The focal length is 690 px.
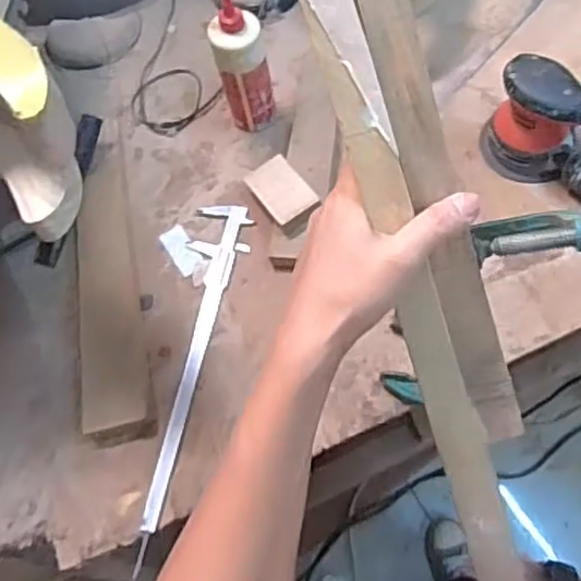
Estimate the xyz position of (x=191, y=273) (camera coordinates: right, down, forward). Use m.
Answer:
(-0.123, -0.029, 0.897)

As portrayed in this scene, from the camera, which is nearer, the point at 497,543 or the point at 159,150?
the point at 497,543

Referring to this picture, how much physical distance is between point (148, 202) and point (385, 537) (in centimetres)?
81.9

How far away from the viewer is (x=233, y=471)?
1.290ft

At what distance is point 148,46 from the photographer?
1059mm

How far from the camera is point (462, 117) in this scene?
945 mm

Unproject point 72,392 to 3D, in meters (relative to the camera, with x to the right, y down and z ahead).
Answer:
(-0.248, 0.109, 0.848)

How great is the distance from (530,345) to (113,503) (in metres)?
0.49

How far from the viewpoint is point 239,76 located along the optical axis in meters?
0.86

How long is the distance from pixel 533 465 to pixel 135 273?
0.94 metres

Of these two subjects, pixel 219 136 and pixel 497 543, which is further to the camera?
pixel 219 136

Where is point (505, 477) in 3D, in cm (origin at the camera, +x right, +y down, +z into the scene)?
(43.0, 35.8, 142.6)

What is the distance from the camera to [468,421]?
47.7cm

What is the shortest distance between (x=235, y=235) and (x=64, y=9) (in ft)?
1.57

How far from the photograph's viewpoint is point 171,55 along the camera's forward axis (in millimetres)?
1051

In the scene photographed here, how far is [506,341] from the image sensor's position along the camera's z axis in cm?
81.7

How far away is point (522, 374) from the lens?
127.8 cm

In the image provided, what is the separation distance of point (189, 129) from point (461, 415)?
65.8cm

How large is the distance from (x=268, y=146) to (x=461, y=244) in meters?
0.58

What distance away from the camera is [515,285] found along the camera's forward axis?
82.5cm
